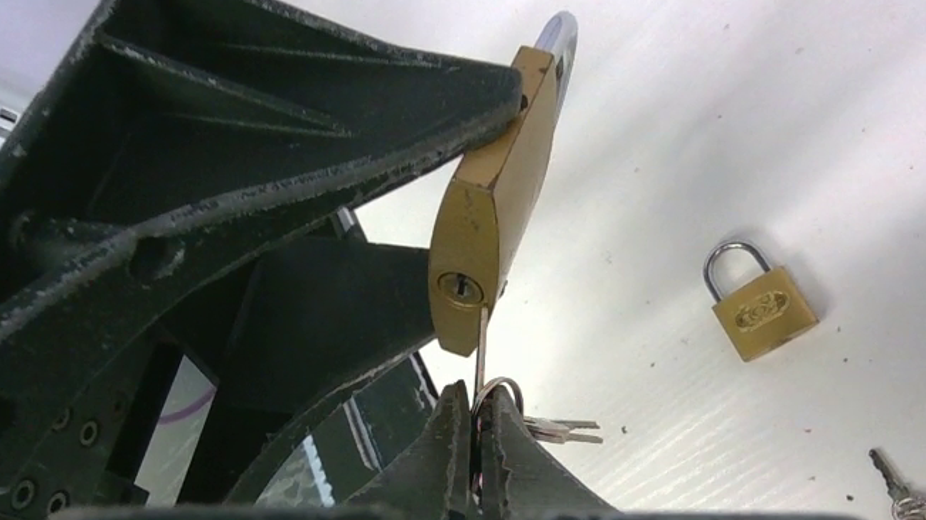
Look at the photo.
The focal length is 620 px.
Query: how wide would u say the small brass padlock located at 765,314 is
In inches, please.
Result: 1.4 inches
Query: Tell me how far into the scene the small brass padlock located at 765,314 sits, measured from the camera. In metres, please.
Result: 0.283 metres
